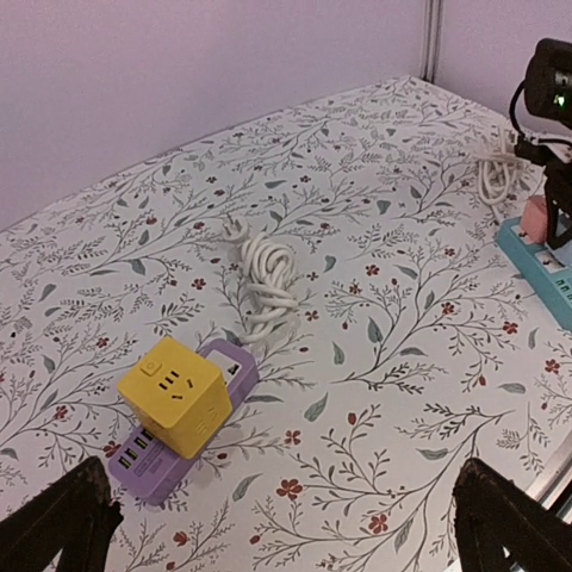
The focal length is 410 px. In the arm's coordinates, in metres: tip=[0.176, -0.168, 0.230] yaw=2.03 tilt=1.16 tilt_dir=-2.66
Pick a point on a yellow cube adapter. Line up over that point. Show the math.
Yellow cube adapter: at (174, 390)
Spot straight below the gripper: (296, 550)
Gap right in the image ≈ -0.081 m
Gap up in the image ≈ 0.099 m
Image right, in the arm's axes = (cos(yaw), sin(yaw)) = (cos(2.03), sin(2.03)) = (-0.443, 0.896)
Image up, in the arm's axes = (-sin(yaw), cos(yaw)) = (-0.896, -0.443)
Move = gap right * image right + gap up * image up = -0.081 * (-0.443, 0.896) + 0.099 * (-0.896, -0.443) = (-0.053, -0.116) m
Target = tip + move = (0.176, -0.168) + (-0.053, -0.116) = (0.123, -0.284) m
Length of the move = sqrt((-0.053)^2 + (-0.116)^2) = 0.128 m
Lined up already (within 0.02 m)? 0.128 >= 0.02, so no
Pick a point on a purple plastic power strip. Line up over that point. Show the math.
Purple plastic power strip: at (145, 465)
Spot straight below the gripper: (296, 550)
Gap right in the image ≈ -0.118 m
Gap up in the image ≈ 0.059 m
Image right, in the arm's axes = (cos(yaw), sin(yaw)) = (cos(2.03), sin(2.03)) = (-0.443, 0.896)
Image up, in the arm's axes = (-sin(yaw), cos(yaw)) = (-0.896, -0.443)
Move = gap right * image right + gap up * image up = -0.118 * (-0.443, 0.896) + 0.059 * (-0.896, -0.443) = (-0.001, -0.132) m
Target = tip + move = (0.176, -0.168) + (-0.001, -0.132) = (0.175, -0.300) m
Length of the move = sqrt((-0.001)^2 + (-0.132)^2) = 0.132 m
Lined up already (within 0.02 m)? 0.132 >= 0.02, so no
